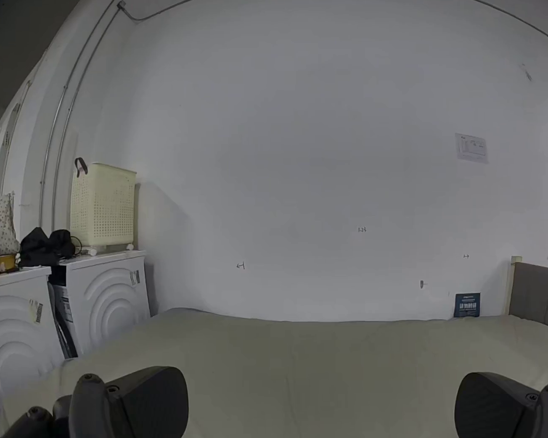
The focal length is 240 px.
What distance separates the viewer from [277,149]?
128.2 centimetres

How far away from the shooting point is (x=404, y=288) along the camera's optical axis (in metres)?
1.059

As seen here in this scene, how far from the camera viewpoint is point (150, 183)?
4.868ft

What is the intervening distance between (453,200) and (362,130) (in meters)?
0.623

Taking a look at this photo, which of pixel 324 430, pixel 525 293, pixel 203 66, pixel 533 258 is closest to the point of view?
pixel 324 430

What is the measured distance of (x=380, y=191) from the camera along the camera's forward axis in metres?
1.132

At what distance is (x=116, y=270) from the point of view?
107.6 centimetres

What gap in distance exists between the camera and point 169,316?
1.146 meters

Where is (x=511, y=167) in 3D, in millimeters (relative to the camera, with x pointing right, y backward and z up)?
(1386, -934, 403)

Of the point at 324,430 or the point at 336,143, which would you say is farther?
the point at 336,143

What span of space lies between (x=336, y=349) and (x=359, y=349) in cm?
8.9

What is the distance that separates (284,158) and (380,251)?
703mm

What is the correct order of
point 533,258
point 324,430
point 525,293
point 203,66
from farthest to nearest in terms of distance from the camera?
point 203,66 > point 533,258 > point 525,293 > point 324,430

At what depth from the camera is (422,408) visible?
36.4cm

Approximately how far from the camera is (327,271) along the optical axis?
116.5cm

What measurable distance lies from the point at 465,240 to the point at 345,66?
4.039 ft

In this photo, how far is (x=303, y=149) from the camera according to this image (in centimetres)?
124.8

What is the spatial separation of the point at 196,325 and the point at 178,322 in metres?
0.118

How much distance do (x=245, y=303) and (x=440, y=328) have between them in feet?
3.351

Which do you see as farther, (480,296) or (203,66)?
(203,66)

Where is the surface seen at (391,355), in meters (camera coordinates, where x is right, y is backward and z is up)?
(0.399, -0.665, -0.475)

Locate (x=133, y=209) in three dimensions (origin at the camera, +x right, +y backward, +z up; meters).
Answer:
(-0.931, -1.436, 0.097)
